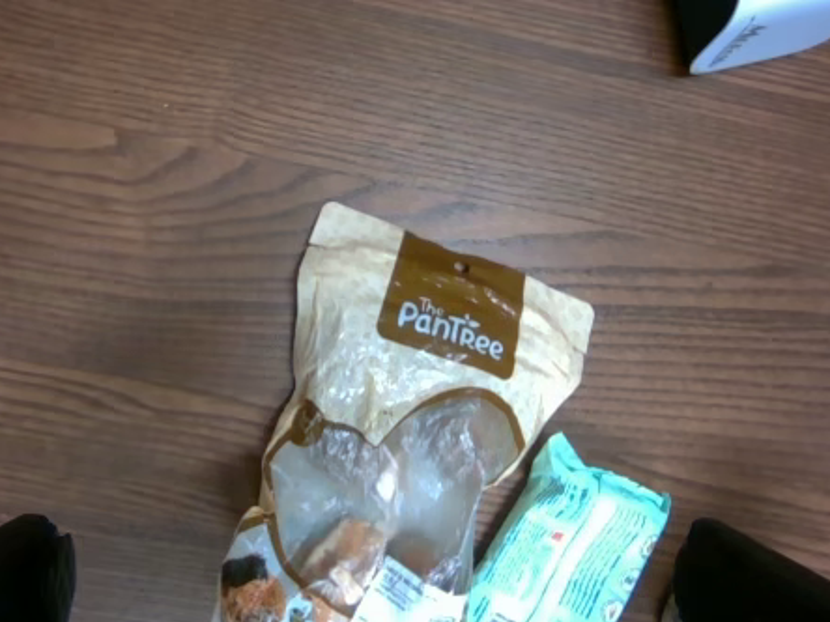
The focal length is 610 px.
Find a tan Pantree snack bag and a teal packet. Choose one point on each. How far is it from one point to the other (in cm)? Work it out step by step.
Tan Pantree snack bag: at (442, 342), depth ≈ 28.5 cm
Teal packet: at (563, 563), depth ≈ 30.3 cm
Gap in the image plane ≈ 12.8 cm
Depth gap = 30.3 - 28.5 = 1.8 cm
Straight-line distance = √(gap in the image plane² + depth gap²) = √(12.8² + 1.8²) = 12.9 cm
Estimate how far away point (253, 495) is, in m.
0.312
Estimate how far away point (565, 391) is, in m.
0.310
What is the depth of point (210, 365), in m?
0.309
